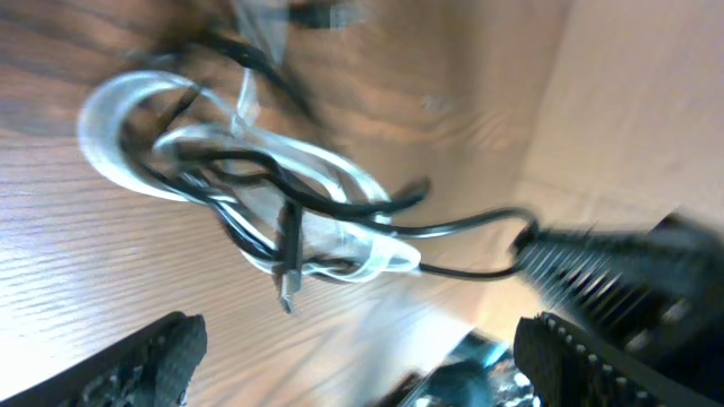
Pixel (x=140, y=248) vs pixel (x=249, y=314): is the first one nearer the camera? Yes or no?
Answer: yes
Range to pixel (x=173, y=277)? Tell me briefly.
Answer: Maybe 19.5 centimeters.
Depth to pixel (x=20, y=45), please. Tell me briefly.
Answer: Approximately 12.2 centimeters.
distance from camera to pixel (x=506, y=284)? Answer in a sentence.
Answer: That's 87.0 centimeters.
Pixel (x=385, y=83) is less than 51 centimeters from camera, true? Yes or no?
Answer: yes
